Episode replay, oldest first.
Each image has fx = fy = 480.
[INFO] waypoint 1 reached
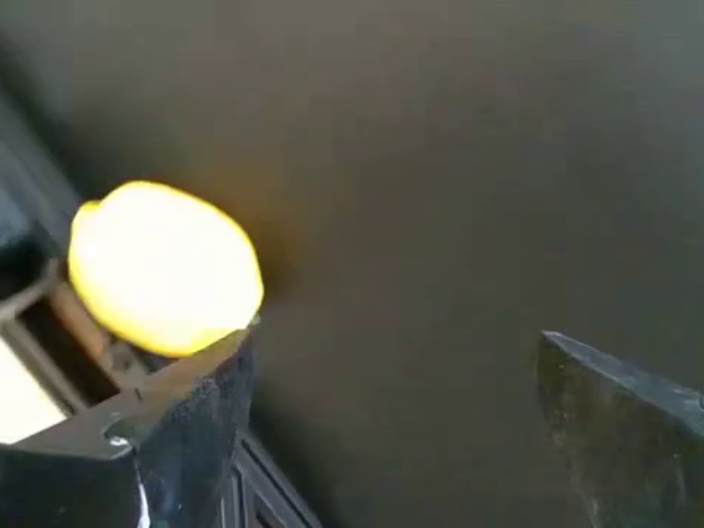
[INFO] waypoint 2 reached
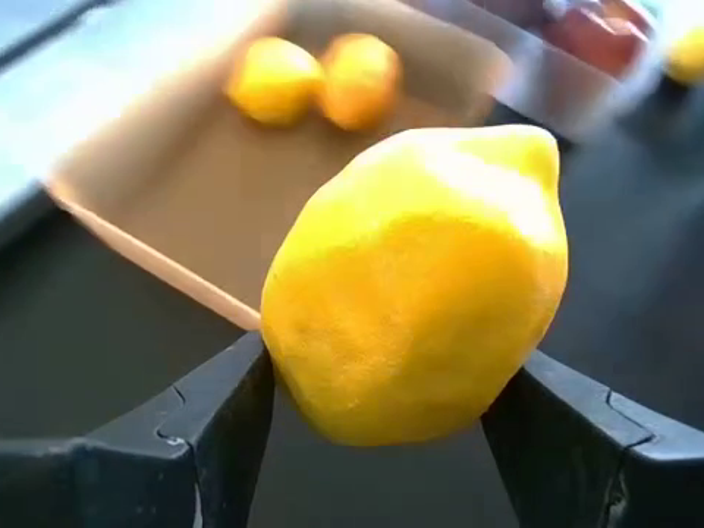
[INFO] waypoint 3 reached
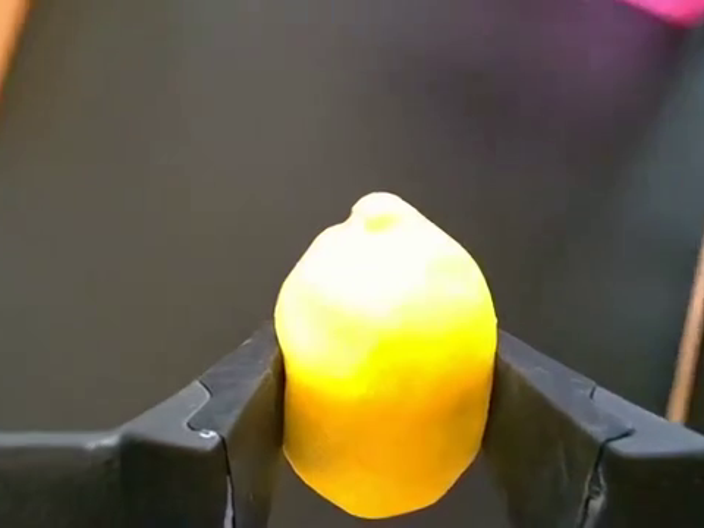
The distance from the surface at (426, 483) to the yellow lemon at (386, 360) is 0.029 meters.
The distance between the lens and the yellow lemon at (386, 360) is 0.081 meters.
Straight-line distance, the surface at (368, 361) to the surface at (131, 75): 0.326 meters.
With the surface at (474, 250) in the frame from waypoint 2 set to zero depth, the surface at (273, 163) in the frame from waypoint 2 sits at 0.285 meters.
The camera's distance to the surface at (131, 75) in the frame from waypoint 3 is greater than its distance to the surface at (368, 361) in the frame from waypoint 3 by 0.244 meters.
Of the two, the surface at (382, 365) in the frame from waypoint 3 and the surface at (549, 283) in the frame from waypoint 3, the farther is the surface at (549, 283) in the frame from waypoint 3.
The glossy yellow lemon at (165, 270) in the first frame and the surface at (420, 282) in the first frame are 0.106 meters apart.
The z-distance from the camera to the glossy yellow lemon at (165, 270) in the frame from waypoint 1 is 0.187 meters.
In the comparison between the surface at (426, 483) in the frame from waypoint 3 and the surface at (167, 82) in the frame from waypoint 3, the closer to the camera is the surface at (426, 483) in the frame from waypoint 3.
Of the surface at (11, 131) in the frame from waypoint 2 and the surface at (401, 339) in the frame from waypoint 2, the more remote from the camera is the surface at (11, 131) in the frame from waypoint 2.
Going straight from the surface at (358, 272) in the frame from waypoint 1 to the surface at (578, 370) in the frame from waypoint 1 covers 0.133 meters.
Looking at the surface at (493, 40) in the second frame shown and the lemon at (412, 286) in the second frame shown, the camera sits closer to the lemon at (412, 286) in the second frame shown.
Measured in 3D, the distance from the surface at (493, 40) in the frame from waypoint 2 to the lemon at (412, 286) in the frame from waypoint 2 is 0.357 meters.
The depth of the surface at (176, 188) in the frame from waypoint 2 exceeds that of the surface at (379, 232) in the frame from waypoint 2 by 0.264 meters.
